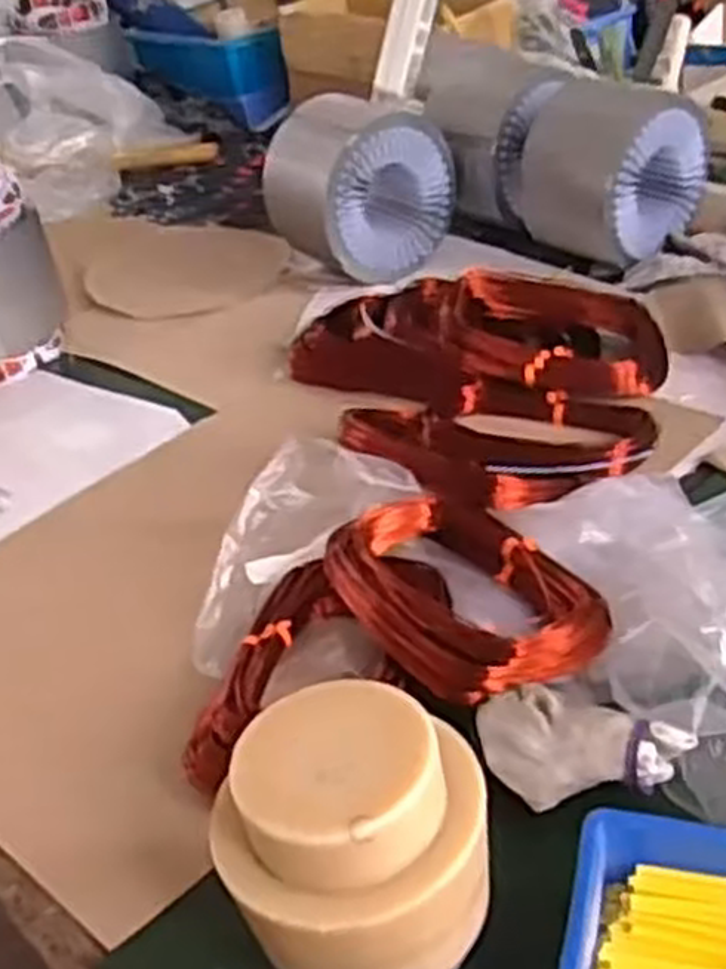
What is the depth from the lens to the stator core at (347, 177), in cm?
109.2
